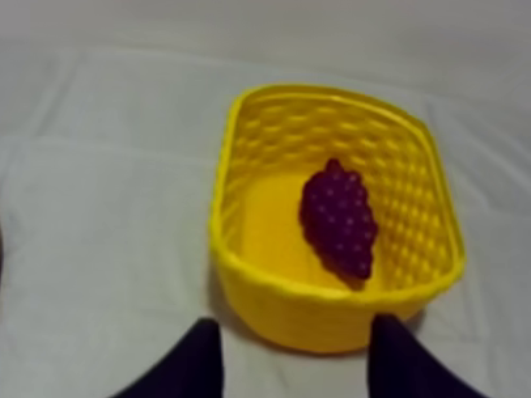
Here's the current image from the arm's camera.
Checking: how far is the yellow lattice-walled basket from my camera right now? 16.9 inches
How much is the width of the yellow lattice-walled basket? 7.1 inches
